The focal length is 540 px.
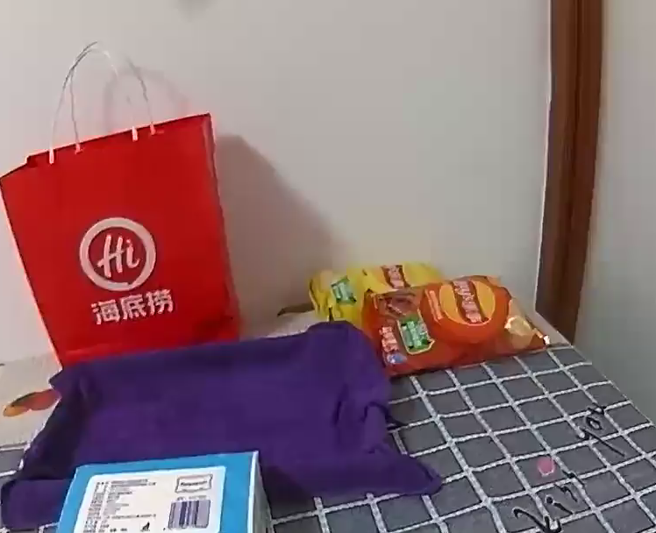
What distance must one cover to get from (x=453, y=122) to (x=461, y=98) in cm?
3.5

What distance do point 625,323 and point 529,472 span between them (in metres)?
0.364

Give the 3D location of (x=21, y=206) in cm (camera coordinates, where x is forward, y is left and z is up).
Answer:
(50.8, 32.1, 8.2)

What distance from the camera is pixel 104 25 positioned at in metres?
0.570

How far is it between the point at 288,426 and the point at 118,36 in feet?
1.626

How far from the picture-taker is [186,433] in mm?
497

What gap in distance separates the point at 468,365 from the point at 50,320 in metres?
0.478

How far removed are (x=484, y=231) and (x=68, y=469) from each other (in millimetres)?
623

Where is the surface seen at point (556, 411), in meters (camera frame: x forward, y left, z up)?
(0.481, -0.223, -0.135)

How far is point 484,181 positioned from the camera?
74.2 cm

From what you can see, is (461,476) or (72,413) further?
(72,413)

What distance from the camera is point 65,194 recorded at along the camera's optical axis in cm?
51.5

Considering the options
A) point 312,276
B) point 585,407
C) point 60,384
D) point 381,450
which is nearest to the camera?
point 381,450

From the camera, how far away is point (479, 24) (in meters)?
0.657

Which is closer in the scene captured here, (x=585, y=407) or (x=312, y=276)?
(x=585, y=407)

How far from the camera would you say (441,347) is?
1.820ft

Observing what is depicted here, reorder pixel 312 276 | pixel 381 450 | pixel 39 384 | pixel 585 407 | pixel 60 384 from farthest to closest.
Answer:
pixel 312 276 > pixel 39 384 > pixel 60 384 > pixel 585 407 > pixel 381 450

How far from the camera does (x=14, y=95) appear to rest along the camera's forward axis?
1.875 feet

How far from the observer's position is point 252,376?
0.567 m

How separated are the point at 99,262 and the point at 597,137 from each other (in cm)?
64.6

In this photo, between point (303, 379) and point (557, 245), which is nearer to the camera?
point (303, 379)

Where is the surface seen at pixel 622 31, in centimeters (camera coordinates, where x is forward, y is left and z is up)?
(58.4, -35.8, 33.3)

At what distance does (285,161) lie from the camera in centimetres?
68.1
